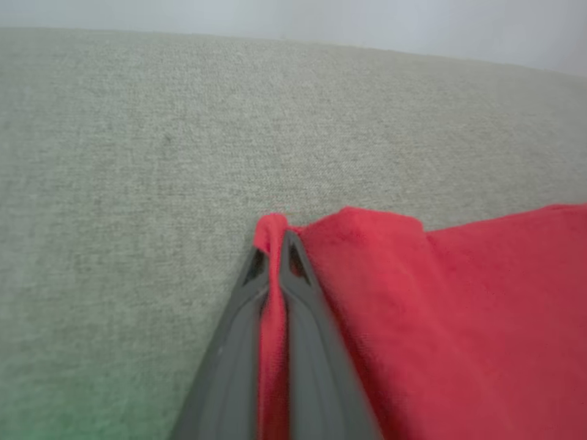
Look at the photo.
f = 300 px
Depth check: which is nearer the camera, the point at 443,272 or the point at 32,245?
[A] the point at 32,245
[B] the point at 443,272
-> A
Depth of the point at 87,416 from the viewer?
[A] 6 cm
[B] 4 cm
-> A
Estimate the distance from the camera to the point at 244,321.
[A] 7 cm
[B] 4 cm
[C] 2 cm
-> A
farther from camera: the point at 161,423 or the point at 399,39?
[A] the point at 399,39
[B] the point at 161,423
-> A
